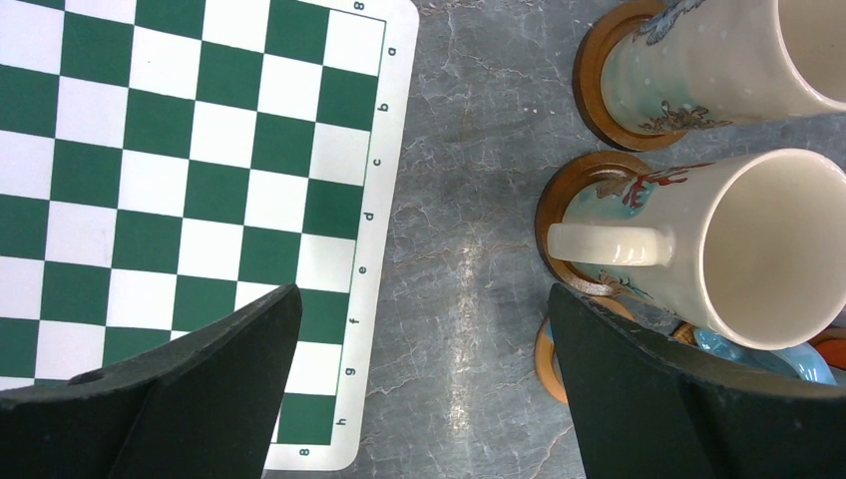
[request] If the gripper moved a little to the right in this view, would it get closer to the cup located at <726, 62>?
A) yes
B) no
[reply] A
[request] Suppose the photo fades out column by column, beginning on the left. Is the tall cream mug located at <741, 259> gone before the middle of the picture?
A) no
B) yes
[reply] A
